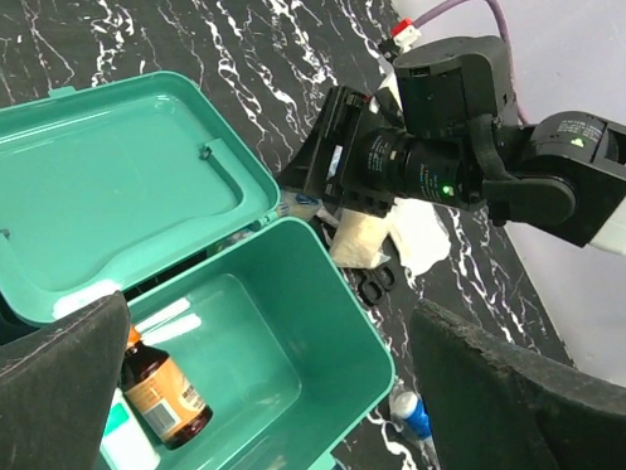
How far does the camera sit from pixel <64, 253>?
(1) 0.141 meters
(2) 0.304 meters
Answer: (2) 0.304 meters
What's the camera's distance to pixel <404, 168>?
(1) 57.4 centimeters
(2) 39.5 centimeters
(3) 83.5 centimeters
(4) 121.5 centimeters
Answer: (2) 39.5 centimeters
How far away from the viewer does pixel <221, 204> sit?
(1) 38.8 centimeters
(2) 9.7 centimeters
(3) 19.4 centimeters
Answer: (1) 38.8 centimeters
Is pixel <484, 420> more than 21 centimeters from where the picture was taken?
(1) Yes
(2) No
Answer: (2) No
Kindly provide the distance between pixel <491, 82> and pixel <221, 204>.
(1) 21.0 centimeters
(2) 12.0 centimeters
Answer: (1) 21.0 centimeters
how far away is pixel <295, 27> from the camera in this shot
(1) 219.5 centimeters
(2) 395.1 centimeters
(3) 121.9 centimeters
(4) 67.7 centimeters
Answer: (4) 67.7 centimeters
